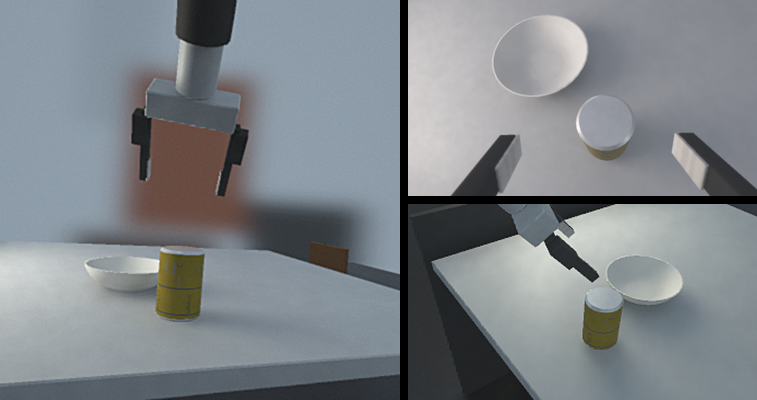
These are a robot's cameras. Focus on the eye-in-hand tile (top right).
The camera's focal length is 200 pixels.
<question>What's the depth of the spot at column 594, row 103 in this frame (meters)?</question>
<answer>0.260</answer>
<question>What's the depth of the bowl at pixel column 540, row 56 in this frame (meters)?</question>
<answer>0.434</answer>
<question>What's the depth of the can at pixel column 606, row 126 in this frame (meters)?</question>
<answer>0.245</answer>
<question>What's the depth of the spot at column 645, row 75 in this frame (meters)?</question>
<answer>0.389</answer>
